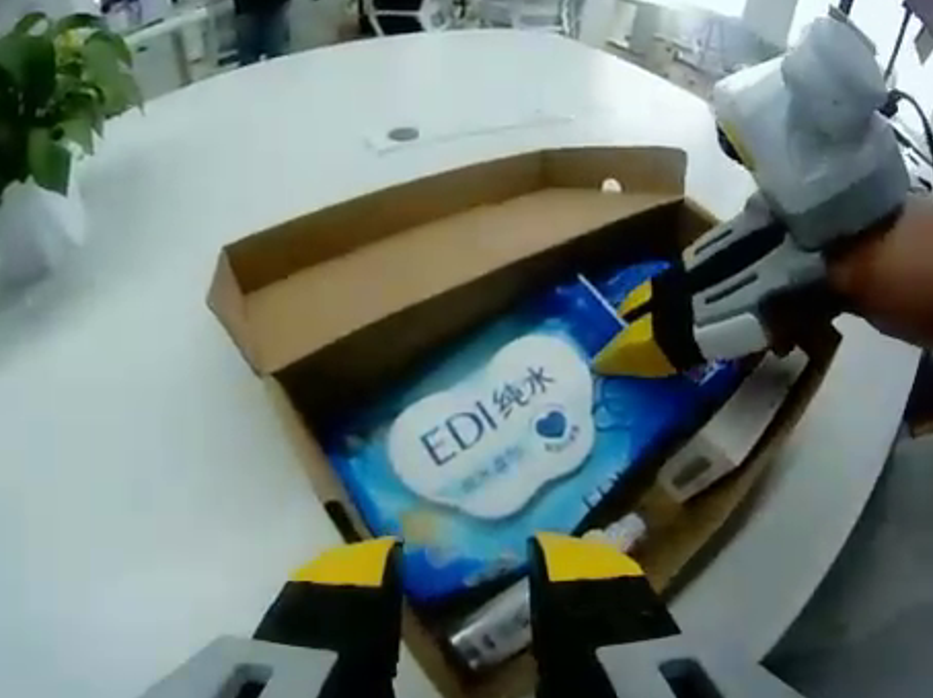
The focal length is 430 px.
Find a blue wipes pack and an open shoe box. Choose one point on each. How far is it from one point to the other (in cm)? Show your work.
Blue wipes pack: pixel (504, 454), depth ≈ 19.9 cm
Open shoe box: pixel (412, 280), depth ≈ 22.4 cm
Gap across the image ≈ 9.7 cm
Depth gap = 22.4 − 19.9 = 2.5 cm
Total distance = √(gap across the image² + depth gap²) = √(9.7² + 2.5²) = 10.0 cm
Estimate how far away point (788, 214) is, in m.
0.127
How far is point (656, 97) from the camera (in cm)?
68.4
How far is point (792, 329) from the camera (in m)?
0.140
